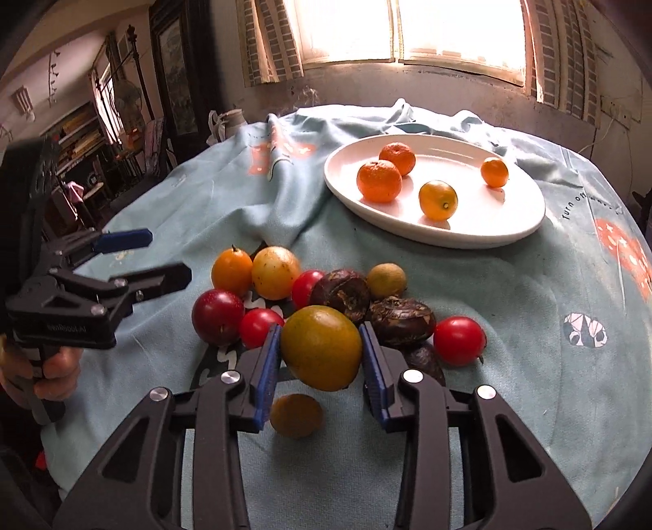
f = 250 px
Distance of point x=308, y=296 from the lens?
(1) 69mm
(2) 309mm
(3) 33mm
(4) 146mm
4
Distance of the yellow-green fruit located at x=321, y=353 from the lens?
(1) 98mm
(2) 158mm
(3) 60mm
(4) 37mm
1
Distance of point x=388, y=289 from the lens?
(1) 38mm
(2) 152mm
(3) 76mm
2
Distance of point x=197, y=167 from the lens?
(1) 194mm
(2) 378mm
2
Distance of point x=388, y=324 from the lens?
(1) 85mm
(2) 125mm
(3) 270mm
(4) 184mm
2
